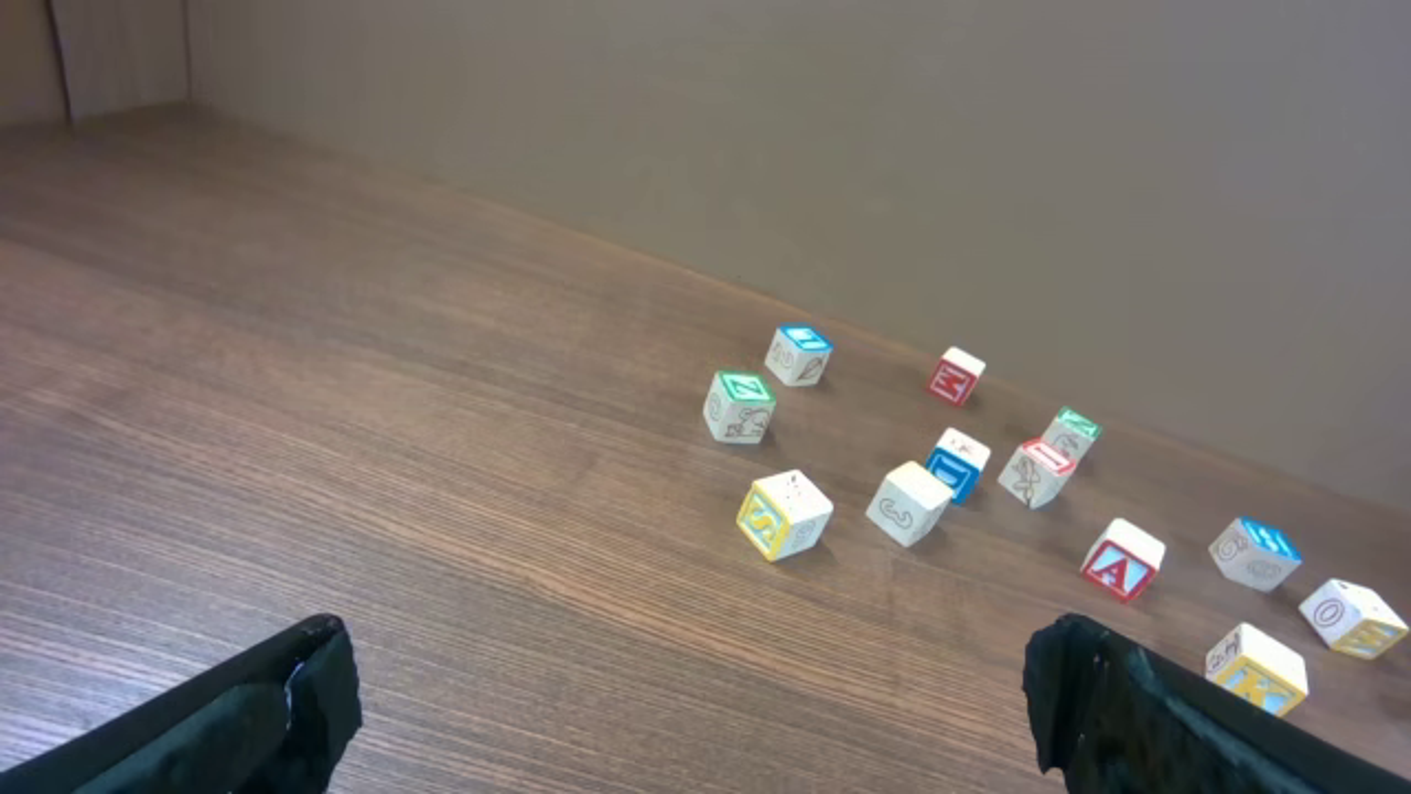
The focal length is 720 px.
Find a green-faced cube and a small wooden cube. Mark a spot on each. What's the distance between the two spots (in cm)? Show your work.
Green-faced cube: pixel (741, 398), depth ≈ 40.3 cm
Small wooden cube: pixel (1257, 671), depth ≈ 34.1 cm
Difference across the image ≈ 27.9 cm
Depth difference = 40.3 - 34.1 = 6.2 cm
Total distance = √(difference across the image² + depth difference²) = √(27.9² + 6.2²) = 28.6 cm
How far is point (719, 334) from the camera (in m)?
0.526
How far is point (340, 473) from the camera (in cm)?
31.0
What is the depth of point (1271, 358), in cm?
56.7
